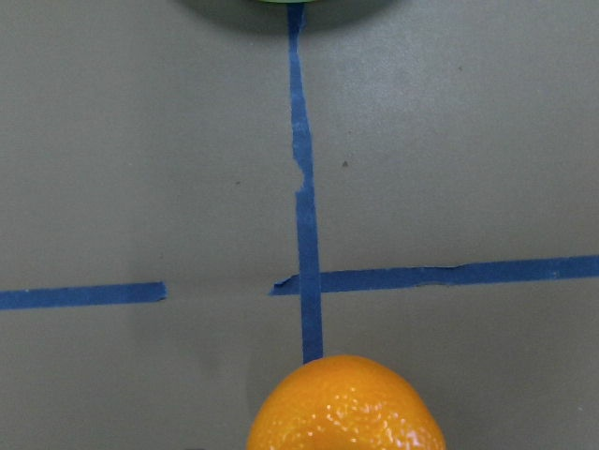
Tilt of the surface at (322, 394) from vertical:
45 deg
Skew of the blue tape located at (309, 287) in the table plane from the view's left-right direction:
87 deg
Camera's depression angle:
81 deg
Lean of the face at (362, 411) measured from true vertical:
67 deg
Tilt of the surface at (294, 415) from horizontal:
34 deg
